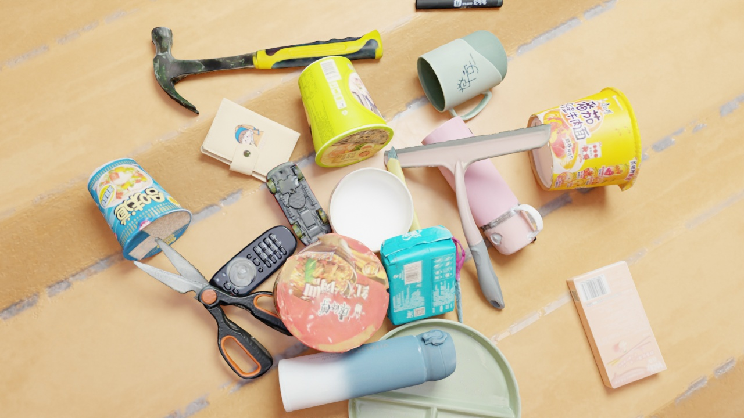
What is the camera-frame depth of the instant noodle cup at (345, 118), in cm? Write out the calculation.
Edges: (333, 56), (357, 162)
Physical span across the view ≈ 14.9 cm
Apparent span = √((357 − 333)² + (162 − 56)²) = 109 px
Focal length ≈ 530 px
Depth = focal length × physical span / apparent span = 530 × 14.9 / 109 = 72.4 cm
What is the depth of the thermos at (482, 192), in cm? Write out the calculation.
Edges: (433, 130), (529, 244)
Physical span across the view ≈ 20.4 cm
Apparent span = √((529 − 433)² + (244 − 130)²) = 149 px
Depth = focal length × physical span / apparent span = 530 × 20.4 / 149 = 72.6 cm
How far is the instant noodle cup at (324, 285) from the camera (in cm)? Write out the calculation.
Edges: (330, 232), (330, 352)
Physical span across the view ≈ 15.1 cm
Apparent span = 352 − 232 = 120 px
Depth = focal length × physical span / apparent span = 530 × 15.1 / 120 = 66.7 cm
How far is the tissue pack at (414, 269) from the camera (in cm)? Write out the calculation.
Edges: (421, 228), (421, 319)
Physical span across the view ≈ 11.8 cm
Apparent span = 319 − 228 = 91 px
Depth = focal length × physical span / apparent span = 530 × 11.8 / 91 = 68.7 cm
